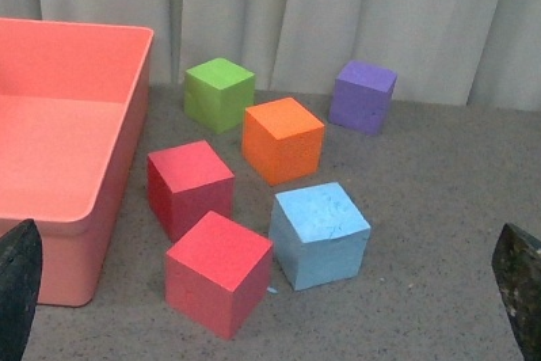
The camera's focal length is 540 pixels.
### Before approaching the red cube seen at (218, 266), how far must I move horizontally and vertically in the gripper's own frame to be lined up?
left by 0.5 cm, down by 20.3 cm

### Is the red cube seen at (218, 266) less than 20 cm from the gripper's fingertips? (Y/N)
N

